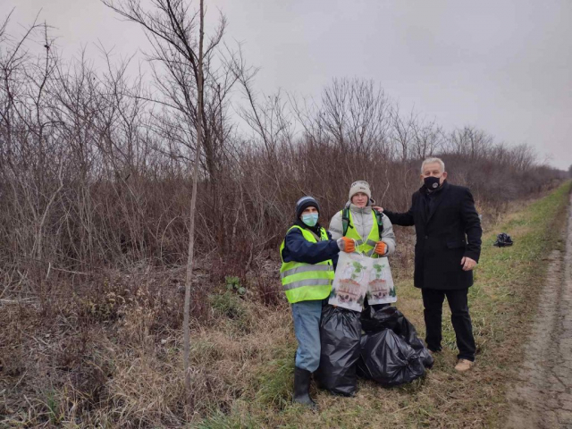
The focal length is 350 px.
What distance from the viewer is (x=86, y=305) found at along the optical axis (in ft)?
12.5

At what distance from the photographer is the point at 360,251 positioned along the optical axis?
3158 mm

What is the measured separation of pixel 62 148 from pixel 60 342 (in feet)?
8.71

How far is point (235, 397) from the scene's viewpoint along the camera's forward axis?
2.92 metres

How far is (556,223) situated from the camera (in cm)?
1306

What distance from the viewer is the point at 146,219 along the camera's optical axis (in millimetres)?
5375

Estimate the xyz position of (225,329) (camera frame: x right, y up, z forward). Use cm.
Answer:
(-68, -130, 397)

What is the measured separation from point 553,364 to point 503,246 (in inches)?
264

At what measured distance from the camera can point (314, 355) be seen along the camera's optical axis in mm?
2779

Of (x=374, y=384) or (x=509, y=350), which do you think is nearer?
(x=374, y=384)

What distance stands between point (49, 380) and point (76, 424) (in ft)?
2.38

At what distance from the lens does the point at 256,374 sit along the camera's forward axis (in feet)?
10.3

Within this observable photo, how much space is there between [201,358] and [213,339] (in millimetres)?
326

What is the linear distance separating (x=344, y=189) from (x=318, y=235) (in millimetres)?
5769

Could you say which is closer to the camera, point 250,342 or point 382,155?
point 250,342

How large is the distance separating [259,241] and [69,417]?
159 inches

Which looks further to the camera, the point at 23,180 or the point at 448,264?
the point at 23,180

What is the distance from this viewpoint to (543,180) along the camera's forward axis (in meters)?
47.3

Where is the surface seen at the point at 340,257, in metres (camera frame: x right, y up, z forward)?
(0.47, -0.38, 3.07)

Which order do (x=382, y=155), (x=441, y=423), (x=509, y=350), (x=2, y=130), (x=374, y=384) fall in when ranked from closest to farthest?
(x=441, y=423), (x=374, y=384), (x=509, y=350), (x=2, y=130), (x=382, y=155)

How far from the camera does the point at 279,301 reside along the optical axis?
476 centimetres

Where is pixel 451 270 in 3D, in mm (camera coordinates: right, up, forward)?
(1487, -501, 3152)

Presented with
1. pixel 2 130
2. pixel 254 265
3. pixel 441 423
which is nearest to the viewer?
pixel 441 423
